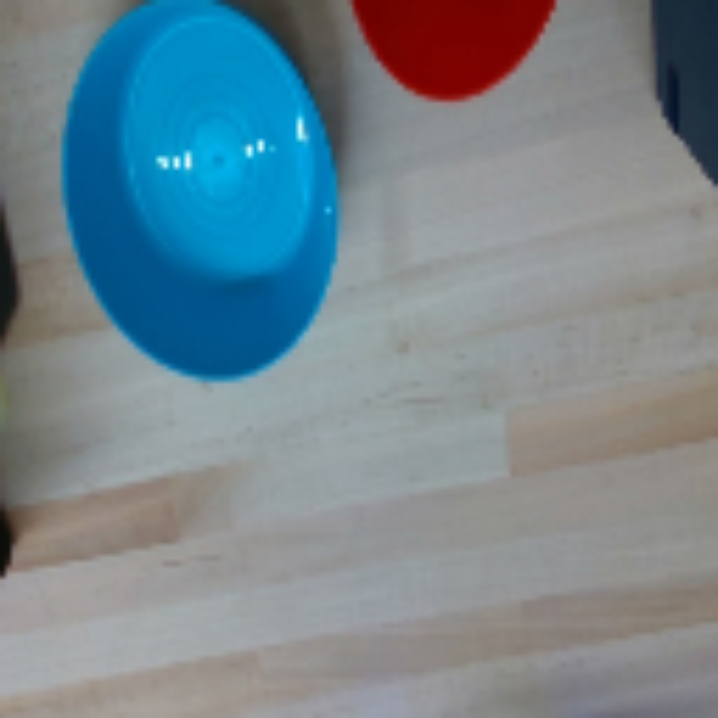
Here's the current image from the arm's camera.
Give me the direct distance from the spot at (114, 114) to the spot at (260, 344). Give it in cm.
They're about 10.8 cm apart.

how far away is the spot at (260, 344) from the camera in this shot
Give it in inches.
Roughly 13.5 in.

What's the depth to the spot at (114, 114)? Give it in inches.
Maybe 13.3 in.

